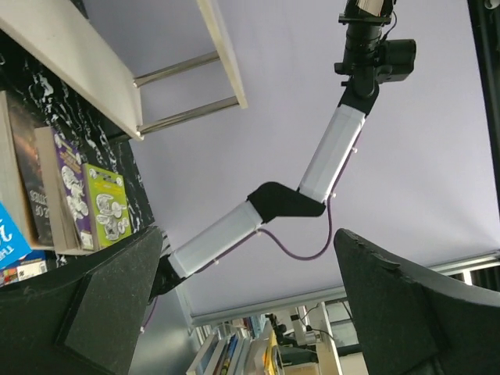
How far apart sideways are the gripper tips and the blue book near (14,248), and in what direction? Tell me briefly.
26.6 centimetres to the left, roughly.
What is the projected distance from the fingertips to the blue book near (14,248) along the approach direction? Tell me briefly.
8.7 centimetres more.
